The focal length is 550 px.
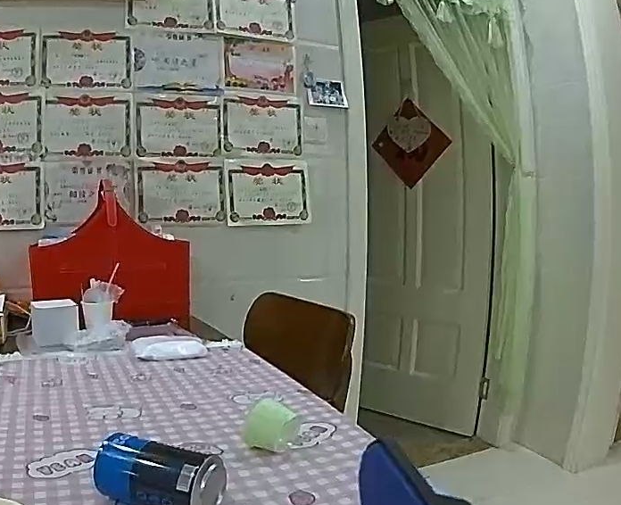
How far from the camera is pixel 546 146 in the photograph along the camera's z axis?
224.8 centimetres

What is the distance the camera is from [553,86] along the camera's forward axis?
2.181m

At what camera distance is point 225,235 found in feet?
5.506

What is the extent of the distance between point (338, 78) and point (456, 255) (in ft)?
3.530

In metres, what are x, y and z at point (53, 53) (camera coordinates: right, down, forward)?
(-0.711, -0.600, 1.407)

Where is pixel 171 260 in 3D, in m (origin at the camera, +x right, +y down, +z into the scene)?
(-0.357, 0.019, 1.393)

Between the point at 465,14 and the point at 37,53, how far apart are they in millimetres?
1646

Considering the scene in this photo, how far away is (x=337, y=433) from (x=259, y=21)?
1.421m

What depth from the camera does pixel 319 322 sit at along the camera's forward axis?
3.782ft

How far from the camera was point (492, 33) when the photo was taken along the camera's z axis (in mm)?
2149

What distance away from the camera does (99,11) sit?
146.2 centimetres

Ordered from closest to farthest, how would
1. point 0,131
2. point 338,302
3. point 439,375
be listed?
point 0,131
point 338,302
point 439,375

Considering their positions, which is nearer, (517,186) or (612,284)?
(612,284)

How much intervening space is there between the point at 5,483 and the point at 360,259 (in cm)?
153.6

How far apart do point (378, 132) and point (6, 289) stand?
1.953 meters

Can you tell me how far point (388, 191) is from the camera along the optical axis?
2735 mm

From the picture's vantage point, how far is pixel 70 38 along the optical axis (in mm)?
1427

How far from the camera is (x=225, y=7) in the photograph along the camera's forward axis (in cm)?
164.3

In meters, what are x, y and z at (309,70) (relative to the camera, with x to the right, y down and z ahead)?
(0.018, -0.603, 1.787)

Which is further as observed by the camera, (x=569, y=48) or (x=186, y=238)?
(x=569, y=48)

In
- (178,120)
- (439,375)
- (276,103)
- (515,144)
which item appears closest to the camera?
(178,120)

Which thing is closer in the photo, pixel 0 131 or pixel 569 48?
pixel 0 131

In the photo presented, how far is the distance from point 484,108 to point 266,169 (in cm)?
100.1
